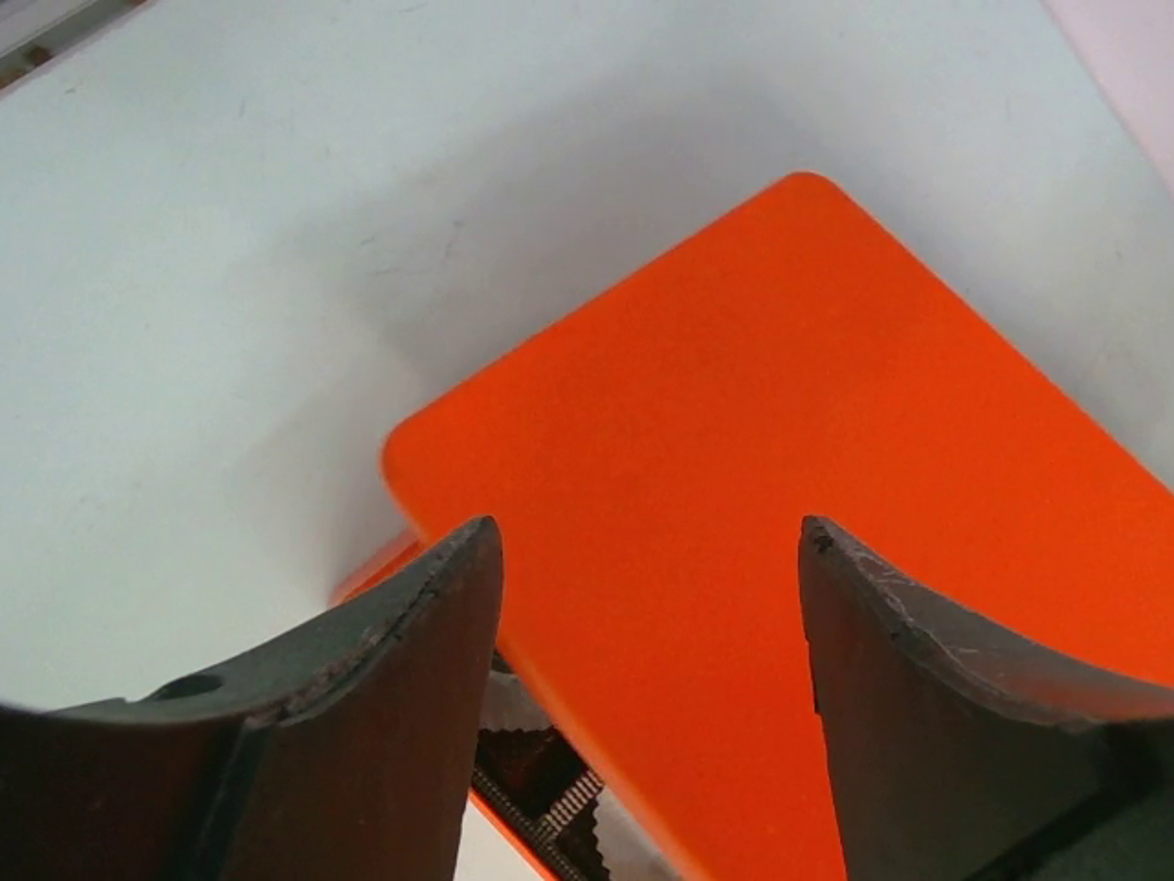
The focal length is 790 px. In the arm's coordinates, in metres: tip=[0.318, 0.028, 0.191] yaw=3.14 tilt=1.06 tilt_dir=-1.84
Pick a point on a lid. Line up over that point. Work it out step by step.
Lid: at (828, 421)
Where the gripper would land: (523, 538)
Gap right in the image ≈ 0.098 m
Gap up in the image ≈ 0.038 m
Image right, in the arm's axes = (cos(yaw), sin(yaw)) = (cos(3.14), sin(3.14)) = (-1.000, 0.002)
Image up, in the arm's axes = (-sin(yaw), cos(yaw)) = (-0.002, -1.000)
Move = gap right · image right + gap up · image up = 0.098 · (-1.000, 0.002) + 0.038 · (-0.002, -1.000) = (-0.098, -0.038) m
New position = tip + move = (0.318, 0.028) + (-0.098, -0.038) = (0.220, -0.010) m
Distance to move = √((-0.098)² + (-0.038)²) = 0.105 m
Lined up before the move (within 0.02 m)? 0.105 ≥ 0.02, so no
